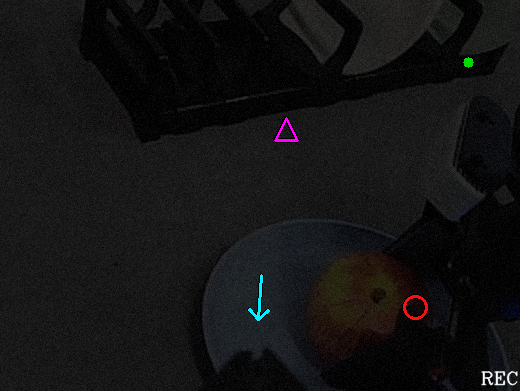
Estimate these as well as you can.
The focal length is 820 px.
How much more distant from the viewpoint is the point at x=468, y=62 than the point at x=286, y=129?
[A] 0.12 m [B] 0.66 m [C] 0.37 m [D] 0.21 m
A
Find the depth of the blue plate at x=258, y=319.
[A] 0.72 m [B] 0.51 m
B
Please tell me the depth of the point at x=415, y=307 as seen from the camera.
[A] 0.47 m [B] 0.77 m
A
